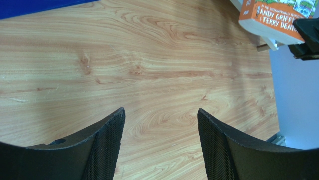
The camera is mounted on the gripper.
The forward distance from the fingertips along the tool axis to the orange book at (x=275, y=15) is 214 millimeters.
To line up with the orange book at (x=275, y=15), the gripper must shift right.
